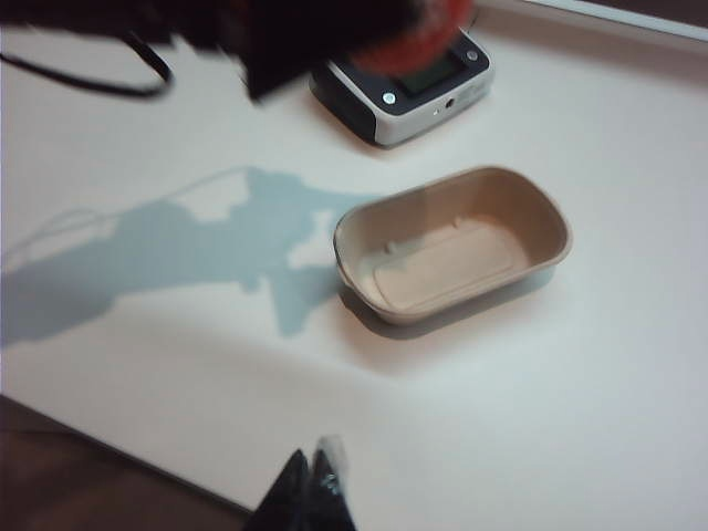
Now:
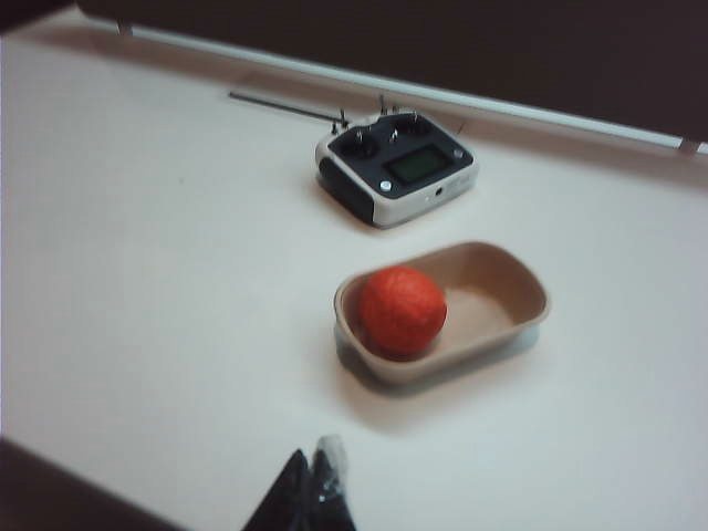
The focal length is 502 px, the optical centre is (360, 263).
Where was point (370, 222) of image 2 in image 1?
[371, 142]
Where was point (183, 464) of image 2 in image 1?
[179, 414]
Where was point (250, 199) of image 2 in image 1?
[238, 114]
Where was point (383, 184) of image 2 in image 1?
[386, 96]
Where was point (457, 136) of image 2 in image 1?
[470, 33]
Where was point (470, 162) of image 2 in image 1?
[486, 66]
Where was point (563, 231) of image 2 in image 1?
[587, 149]
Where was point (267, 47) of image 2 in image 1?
out of view
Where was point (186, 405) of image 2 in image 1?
[179, 351]
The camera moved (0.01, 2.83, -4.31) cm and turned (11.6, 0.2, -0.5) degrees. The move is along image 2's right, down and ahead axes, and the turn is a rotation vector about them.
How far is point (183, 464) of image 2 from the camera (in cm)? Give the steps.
Match in image 1: (179, 414)
Lens distortion: small
Without the rotation = (179, 414) rotated by (-11.6, -0.2, 0.5) degrees = (159, 532)
Parallax in y = 532 - 464 = 68 px
Pixels from centre = 532 - 263 = 269 px
Depth = (focal length · move down - pixels from centre · move ahead) / parallax = (502 · 2.83 - 269 · (-4.31)) / 68 = (1420.66 - (-1159.39)) / 68 = 2580.05 / 68 = 37.9 cm
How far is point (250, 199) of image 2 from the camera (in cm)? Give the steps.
Match in image 1: (238, 114)
Lens distortion: small
Without the rotation = (238, 114) rotated by (-11.6, -0.2, 0.5) degrees = (242, 219)
Parallax in y = 219 - 199 = 20 px
Pixels from centre = 219 - 263 = -44 px
Depth = (focal length · move down - pixels from centre · move ahead) / parallax = (502 · 2.83 - (-44) · (-4.31)) / 20 = (1420.66 - 189.64) / 20 = 1231.02 / 20 = 61.6 cm
